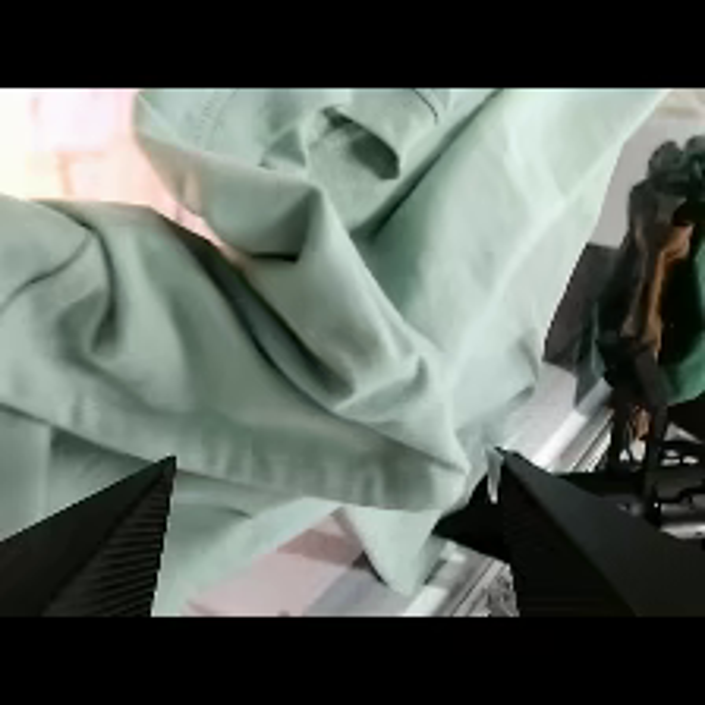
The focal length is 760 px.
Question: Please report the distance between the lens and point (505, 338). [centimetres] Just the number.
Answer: 52.3

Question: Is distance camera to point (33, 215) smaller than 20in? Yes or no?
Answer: Yes.

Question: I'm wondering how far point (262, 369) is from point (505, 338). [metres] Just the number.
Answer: 0.359

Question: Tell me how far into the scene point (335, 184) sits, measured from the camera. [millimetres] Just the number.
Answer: 292

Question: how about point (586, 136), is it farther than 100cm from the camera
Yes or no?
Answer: No.

